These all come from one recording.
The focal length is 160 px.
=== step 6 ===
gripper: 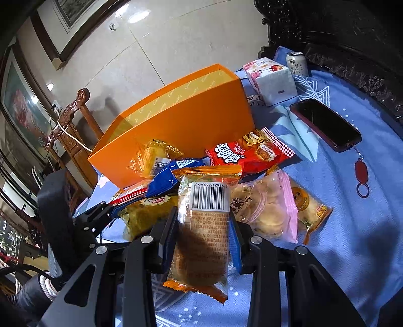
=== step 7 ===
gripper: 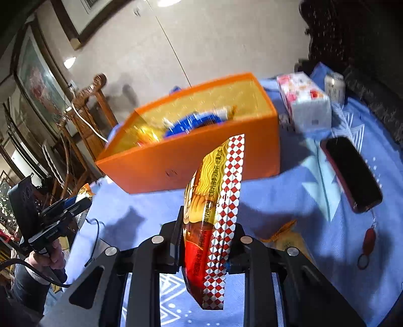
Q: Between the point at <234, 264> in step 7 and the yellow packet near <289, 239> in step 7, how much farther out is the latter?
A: That's about 8.7 centimeters.
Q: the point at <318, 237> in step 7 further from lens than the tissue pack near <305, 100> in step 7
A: Nope
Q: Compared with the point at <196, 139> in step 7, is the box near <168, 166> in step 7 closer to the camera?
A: Nope
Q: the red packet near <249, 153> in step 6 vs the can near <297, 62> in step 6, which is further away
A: the can
